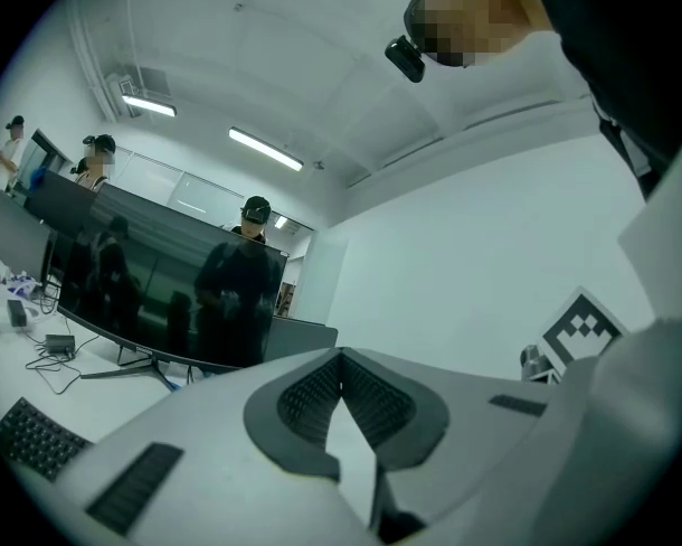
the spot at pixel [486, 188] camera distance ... 3.3ft
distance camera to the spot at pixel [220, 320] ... 1.2ft
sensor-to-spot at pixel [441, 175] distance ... 5.5ft
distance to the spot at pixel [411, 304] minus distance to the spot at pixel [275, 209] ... -4.6ft
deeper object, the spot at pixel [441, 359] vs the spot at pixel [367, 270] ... The spot at pixel [367, 270]
